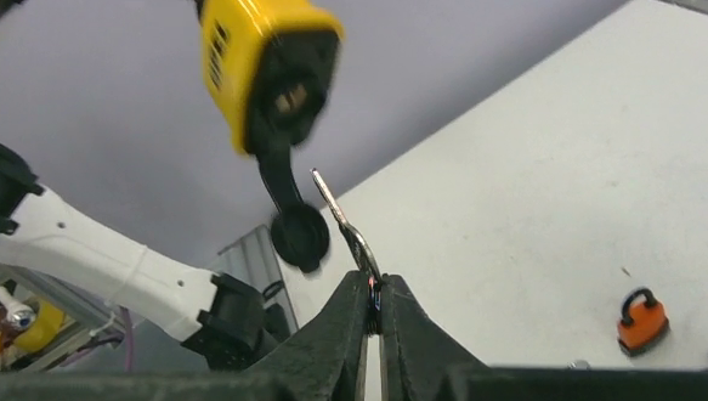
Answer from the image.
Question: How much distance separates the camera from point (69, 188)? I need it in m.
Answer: 0.756 m

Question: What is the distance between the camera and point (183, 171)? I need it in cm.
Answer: 79.3 cm

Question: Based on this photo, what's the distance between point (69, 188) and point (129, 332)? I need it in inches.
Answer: 9.7 in

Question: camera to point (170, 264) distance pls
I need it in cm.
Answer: 54.2 cm

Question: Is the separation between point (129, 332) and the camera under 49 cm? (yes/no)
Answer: no

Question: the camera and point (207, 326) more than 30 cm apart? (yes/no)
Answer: yes

